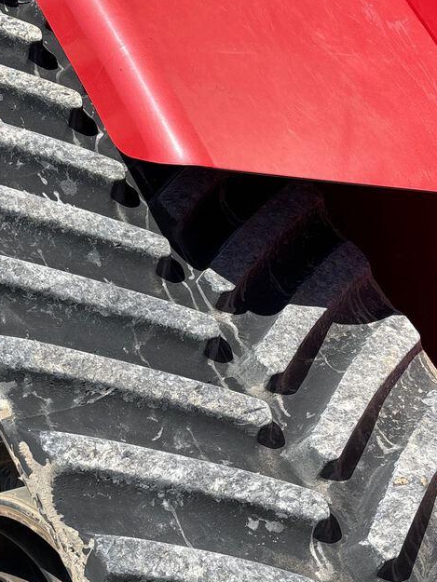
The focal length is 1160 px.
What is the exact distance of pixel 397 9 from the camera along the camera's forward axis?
2.00 metres

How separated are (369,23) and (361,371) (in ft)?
1.88

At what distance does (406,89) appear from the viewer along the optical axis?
186 cm

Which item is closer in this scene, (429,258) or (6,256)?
(6,256)

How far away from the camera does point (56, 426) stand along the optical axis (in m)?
1.48

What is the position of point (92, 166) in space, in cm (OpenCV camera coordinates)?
(-19, -19, 181)

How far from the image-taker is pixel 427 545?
1.64 meters

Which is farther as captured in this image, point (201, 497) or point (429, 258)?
point (429, 258)

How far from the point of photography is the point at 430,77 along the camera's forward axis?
1.92 meters

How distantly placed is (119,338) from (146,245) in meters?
0.19

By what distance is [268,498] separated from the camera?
1.53 metres

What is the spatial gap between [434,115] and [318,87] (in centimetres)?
22

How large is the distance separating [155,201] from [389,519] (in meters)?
0.62

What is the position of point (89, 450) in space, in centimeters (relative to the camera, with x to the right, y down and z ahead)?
(-16, 20, 146)

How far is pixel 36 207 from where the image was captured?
66.6 inches

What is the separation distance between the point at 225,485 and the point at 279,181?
653 millimetres

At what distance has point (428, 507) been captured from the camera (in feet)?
5.44

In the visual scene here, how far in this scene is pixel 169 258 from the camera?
69.5 inches

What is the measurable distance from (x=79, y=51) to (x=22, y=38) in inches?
15.3

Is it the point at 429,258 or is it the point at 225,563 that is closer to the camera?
the point at 225,563

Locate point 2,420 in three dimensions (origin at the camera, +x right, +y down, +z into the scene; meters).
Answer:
(-0.28, 0.16, 1.46)
